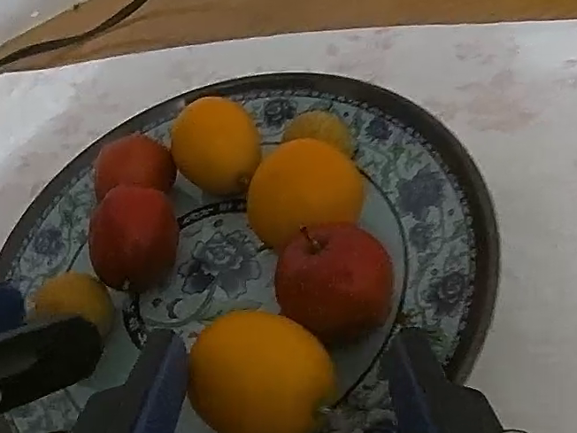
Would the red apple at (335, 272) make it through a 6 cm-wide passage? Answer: Yes
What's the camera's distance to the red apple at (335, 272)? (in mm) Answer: 132 mm
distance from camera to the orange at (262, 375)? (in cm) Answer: 11.7 cm
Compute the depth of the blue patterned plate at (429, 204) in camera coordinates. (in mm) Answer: 166 mm
